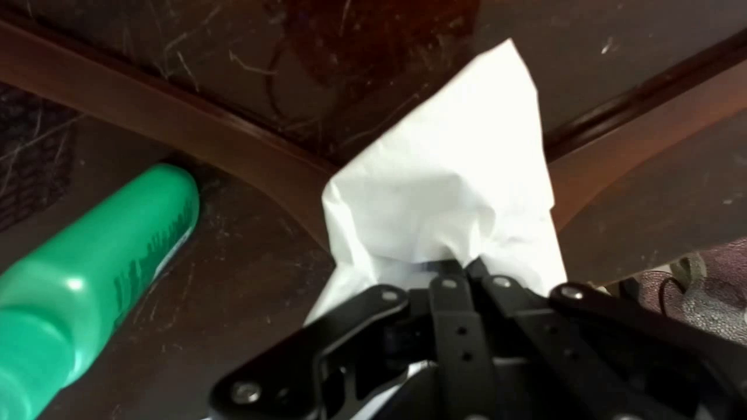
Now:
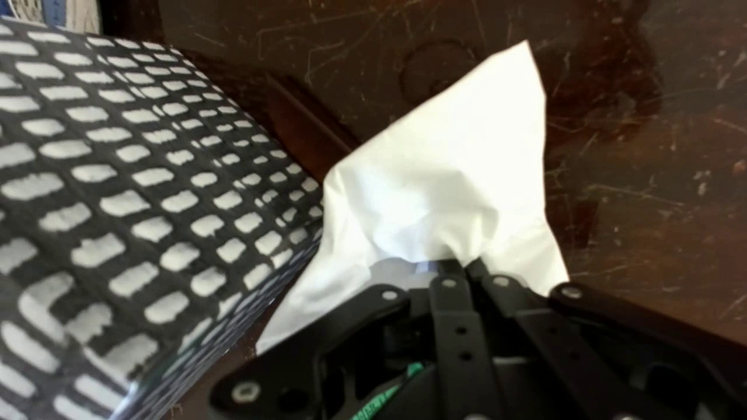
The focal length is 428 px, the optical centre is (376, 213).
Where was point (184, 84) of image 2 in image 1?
out of view
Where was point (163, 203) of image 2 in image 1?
out of view
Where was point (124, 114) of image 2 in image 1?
out of view
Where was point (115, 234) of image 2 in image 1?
out of view
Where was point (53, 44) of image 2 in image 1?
out of view
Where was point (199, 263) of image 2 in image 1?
moved
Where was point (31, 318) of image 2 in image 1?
out of view
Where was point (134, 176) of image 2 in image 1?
out of view
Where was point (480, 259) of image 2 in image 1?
moved
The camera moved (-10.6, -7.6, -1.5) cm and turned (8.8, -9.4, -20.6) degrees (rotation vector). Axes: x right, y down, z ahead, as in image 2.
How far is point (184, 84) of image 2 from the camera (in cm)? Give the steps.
In image 1: out of view, so can't triangulate
Depth: about 16.9 cm
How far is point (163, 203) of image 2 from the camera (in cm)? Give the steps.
In image 1: out of view, so can't triangulate
Depth: about 10.8 cm
